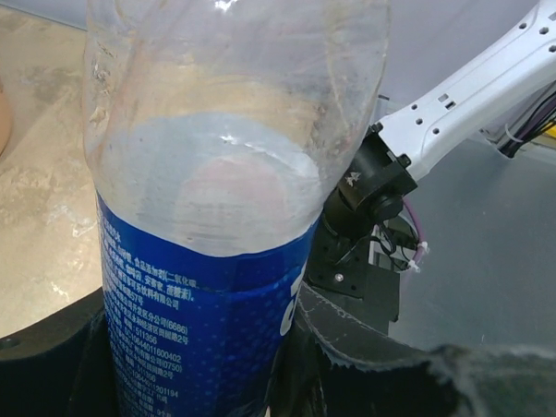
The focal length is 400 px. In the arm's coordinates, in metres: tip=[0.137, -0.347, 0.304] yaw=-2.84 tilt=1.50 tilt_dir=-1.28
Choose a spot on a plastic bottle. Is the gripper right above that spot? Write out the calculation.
Plastic bottle: at (228, 204)
Spot straight below the gripper: (186, 411)
Error right in the image ≈ -0.001 m
Error up in the image ≈ -0.031 m, ignoring height (the point only appears above the landing spot because of the viewpoint)
Image right, in the arm's axes = (cos(yaw), sin(yaw)) = (cos(-2.84), sin(-2.84)) = (-0.955, -0.297)
Image up, in the arm's axes = (-sin(yaw), cos(yaw)) = (0.297, -0.955)
Move = error right × image right + error up × image up = -0.001 × (-0.955, -0.297) + (-0.031) × (0.297, -0.955) = (-0.008, 0.030) m
New position = tip + move = (0.137, -0.347) + (-0.008, 0.030) = (0.129, -0.317) m
Length of the move = √((-0.008)² + 0.030²) = 0.031 m
Lined up (within 0.02 m)? 0.031 ≥ 0.02, so no
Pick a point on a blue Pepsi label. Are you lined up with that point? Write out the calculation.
Blue Pepsi label: at (200, 308)
Spot straight below the gripper: (186, 411)
Error right in the image ≈ -0.005 m, ignoring height (the point only appears right of the landing spot because of the viewpoint)
Error up in the image ≈ -0.042 m, ignoring height (the point only appears above the landing spot because of the viewpoint)
Image right, in the arm's axes = (cos(yaw), sin(yaw)) = (cos(-2.84), sin(-2.84)) = (-0.955, -0.297)
Image up, in the arm's axes = (-sin(yaw), cos(yaw)) = (0.297, -0.955)
Move = error right × image right + error up × image up = -0.005 × (-0.955, -0.297) + (-0.042) × (0.297, -0.955) = (-0.008, 0.042) m
New position = tip + move = (0.137, -0.347) + (-0.008, 0.042) = (0.129, -0.305) m
Length of the move = √((-0.008)² + 0.042²) = 0.043 m
Lined up (within 0.02 m)? 0.043 ≥ 0.02, so no
